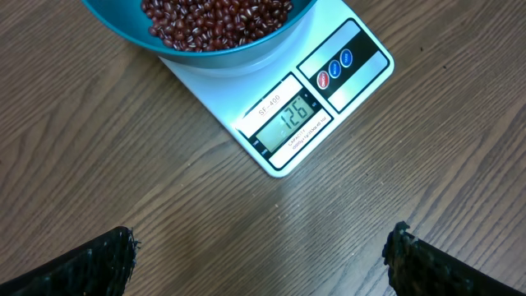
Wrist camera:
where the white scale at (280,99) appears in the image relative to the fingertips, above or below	Above
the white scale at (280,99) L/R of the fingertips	Right
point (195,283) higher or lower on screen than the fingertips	Lower
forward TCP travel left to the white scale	15 cm
